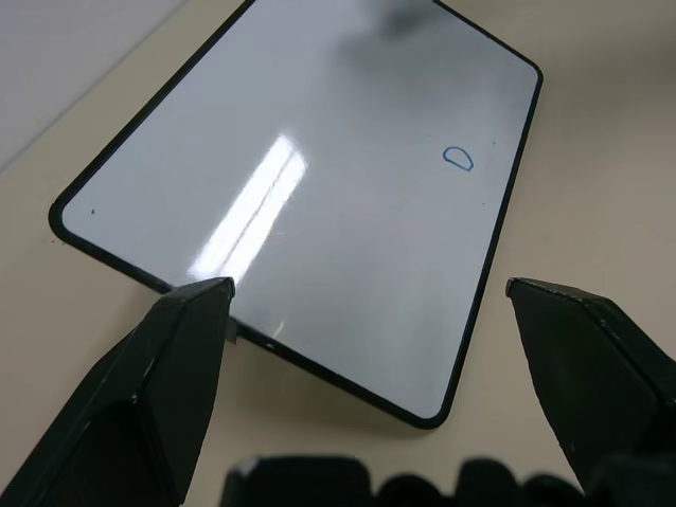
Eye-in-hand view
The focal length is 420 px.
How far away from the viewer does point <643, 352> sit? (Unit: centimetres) Around 6.4 cm.
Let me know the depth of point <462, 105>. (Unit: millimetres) Around 266 mm.
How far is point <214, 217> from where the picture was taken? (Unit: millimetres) Around 178 mm.
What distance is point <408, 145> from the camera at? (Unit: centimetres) Around 23.9 cm.
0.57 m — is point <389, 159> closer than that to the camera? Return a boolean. True
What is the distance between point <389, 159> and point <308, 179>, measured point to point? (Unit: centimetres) Around 5.1 cm.
